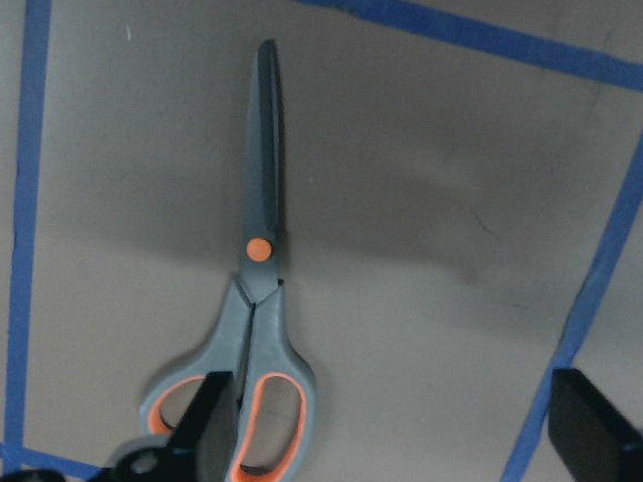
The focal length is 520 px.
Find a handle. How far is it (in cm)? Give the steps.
Location: (272, 357)
Edges: (245, 388), (316, 400)
Apparent span = √((316 − 245)² + (400 − 388)²) = 72 px
True span ≈ 3.0 cm
Depth = focal length × true span / apparent span = 520 × 3.0 / 72 = 21.7 cm
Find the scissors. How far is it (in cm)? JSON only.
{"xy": [248, 346], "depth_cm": 21.3}
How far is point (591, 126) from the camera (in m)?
0.191
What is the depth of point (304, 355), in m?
0.216
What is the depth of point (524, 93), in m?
0.187
